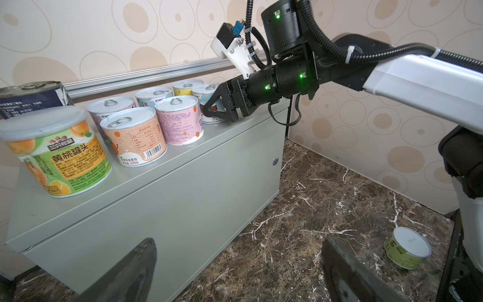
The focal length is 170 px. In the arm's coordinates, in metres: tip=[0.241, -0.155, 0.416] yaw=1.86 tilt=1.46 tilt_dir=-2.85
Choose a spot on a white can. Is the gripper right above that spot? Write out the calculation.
White can: pixel (104, 107)
Spot straight below the gripper: below the picture
Error right in the picture ≈ -0.236 m
Error up in the picture ≈ 0.244 m
Picture right, in the arm's axes = (cos(yaw), sin(yaw)) = (cos(1.86), sin(1.86)) = (-0.285, 0.958)
Picture up, in the arm's axes = (-sin(yaw), cos(yaw)) = (-0.958, -0.285)
Move = error right · picture right + error up · picture up = -0.236 · (-0.285, 0.958) + 0.244 · (-0.958, -0.285) = (-0.166, -0.296) m
New position = tip + move = (0.241, -0.155) + (-0.166, -0.296) = (0.075, -0.451) m
Length of the move = √((-0.166)² + (-0.296)²) = 0.339 m
Lined up (within 0.02 m)? 0.339 ≥ 0.02, so no
